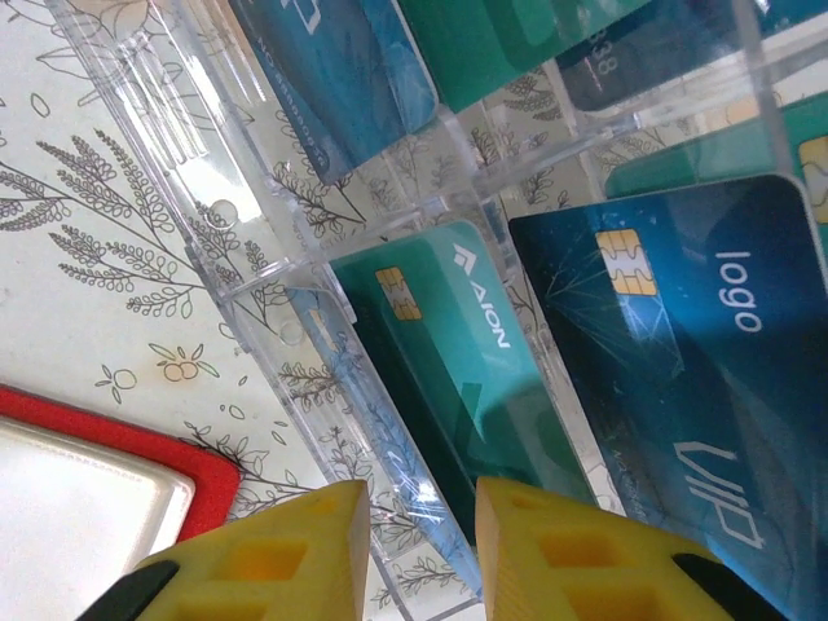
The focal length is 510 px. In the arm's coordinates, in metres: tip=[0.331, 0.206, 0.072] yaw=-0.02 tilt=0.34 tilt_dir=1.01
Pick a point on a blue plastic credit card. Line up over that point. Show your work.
Blue plastic credit card: at (673, 375)
Spot straight below the gripper: (385, 400)
Error right in the picture: about 0.037 m
Error up in the picture: about 0.026 m
Picture right, in the arm's axes = (cos(yaw), sin(yaw)) = (cos(-0.02), sin(-0.02)) = (1.000, -0.020)
Picture up, in the arm's axes = (-sin(yaw), cos(yaw)) = (0.020, 1.000)
Move = error right * picture right + error up * picture up = 0.037 * (1.000, -0.020) + 0.026 * (0.020, 1.000) = (0.038, 0.025) m
Goal = tip + move = (0.331, 0.206) + (0.038, 0.025) = (0.369, 0.231) m
Distance to move = sqrt(0.038^2 + 0.025^2) = 0.045 m
Already lined up (within 0.02 m)? 0.045 >= 0.02, so no
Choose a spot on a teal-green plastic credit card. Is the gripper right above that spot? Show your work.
Teal-green plastic credit card: at (453, 343)
Spot straight below the gripper: (385, 400)
Error right in the picture: about 0.005 m
Error up in the picture: about 0.030 m
Picture right, in the arm's axes = (cos(yaw), sin(yaw)) = (cos(-0.02), sin(-0.02)) = (1.000, -0.020)
Picture up, in the arm's axes = (-sin(yaw), cos(yaw)) = (0.020, 1.000)
Move = error right * picture right + error up * picture up = 0.005 * (1.000, -0.020) + 0.030 * (0.020, 1.000) = (0.006, 0.030) m
Goal = tip + move = (0.331, 0.206) + (0.006, 0.030) = (0.337, 0.236) m
Distance to move = sqrt(0.006^2 + 0.030^2) = 0.031 m
Lined up (within 0.02 m)? 0.031 >= 0.02, so no
